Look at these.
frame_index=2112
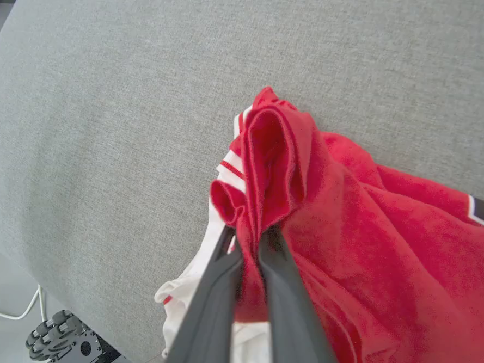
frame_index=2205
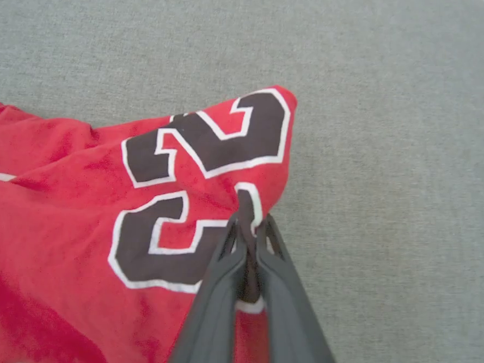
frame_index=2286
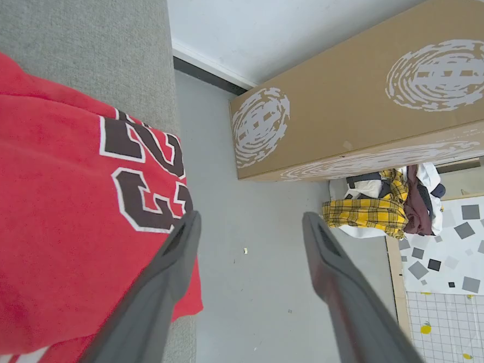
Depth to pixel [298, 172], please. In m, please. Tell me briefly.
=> About 0.726 metres.
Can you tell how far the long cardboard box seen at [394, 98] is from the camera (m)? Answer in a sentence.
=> That's 0.505 metres.
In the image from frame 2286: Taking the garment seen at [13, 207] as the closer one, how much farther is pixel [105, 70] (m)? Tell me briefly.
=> Looks like 0.066 metres.
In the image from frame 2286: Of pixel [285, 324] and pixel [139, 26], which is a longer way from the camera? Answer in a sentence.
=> It's pixel [285, 324].
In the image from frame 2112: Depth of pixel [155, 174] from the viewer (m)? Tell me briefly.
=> 0.220 metres from the camera.
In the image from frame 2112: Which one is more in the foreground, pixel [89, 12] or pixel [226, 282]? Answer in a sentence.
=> It looks like pixel [226, 282] is nearer.
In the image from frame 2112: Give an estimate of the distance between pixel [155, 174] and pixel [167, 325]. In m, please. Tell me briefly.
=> ~0.113 metres
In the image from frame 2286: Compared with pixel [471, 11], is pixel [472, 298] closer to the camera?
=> nope
